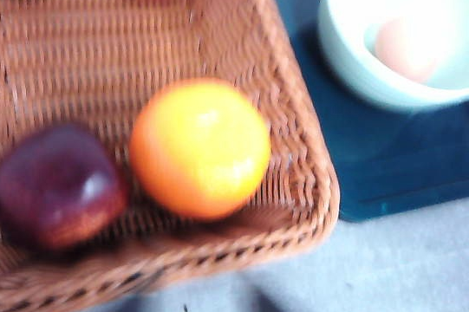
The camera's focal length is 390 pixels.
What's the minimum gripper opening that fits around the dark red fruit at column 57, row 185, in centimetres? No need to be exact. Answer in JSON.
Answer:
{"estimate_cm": 5}
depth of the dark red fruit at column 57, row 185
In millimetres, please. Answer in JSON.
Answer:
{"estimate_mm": 173}
